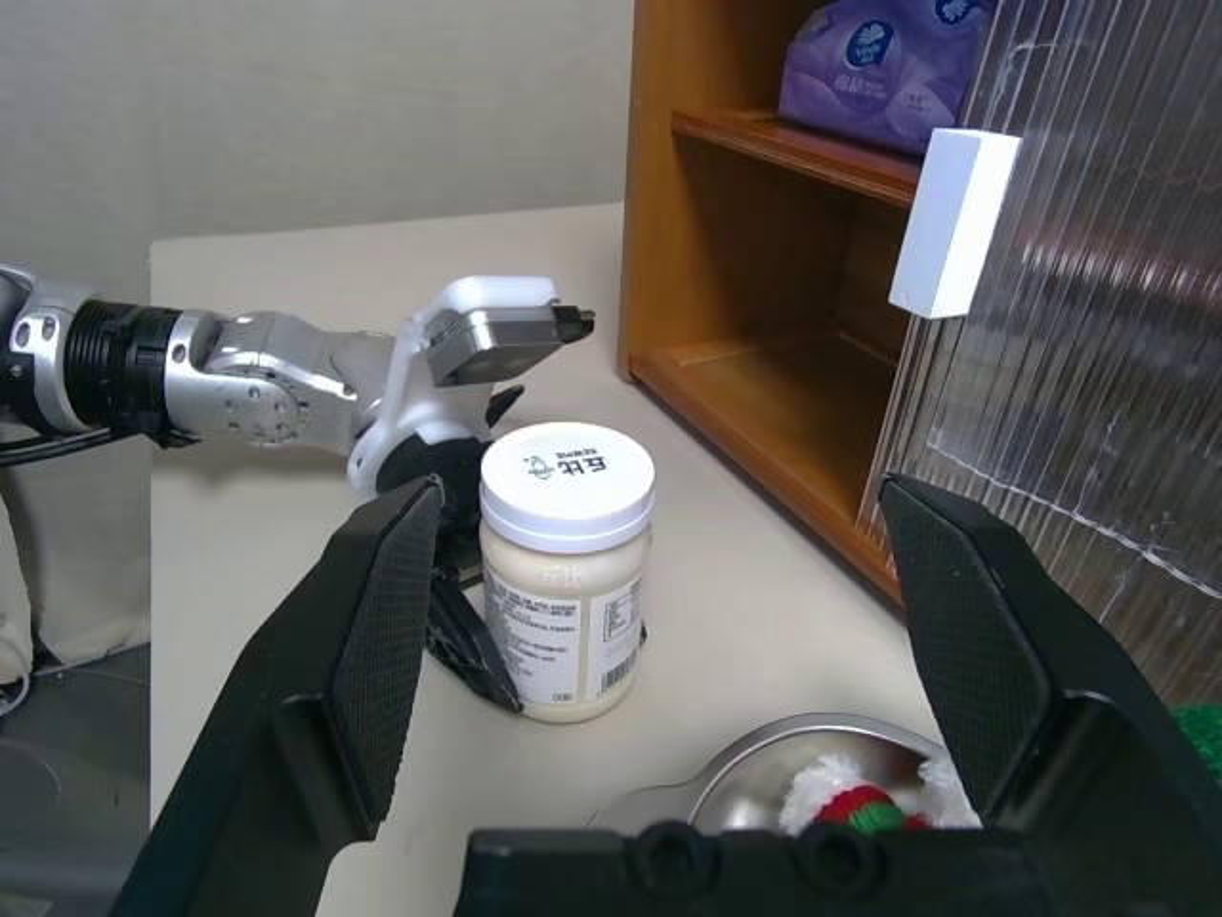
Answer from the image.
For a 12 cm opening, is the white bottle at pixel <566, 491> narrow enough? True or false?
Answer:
True
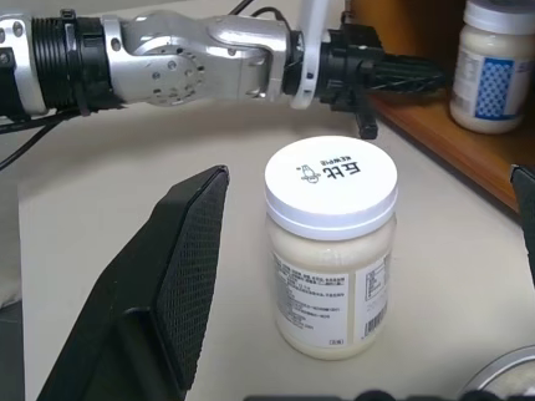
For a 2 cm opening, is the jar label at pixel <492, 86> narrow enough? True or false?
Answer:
False
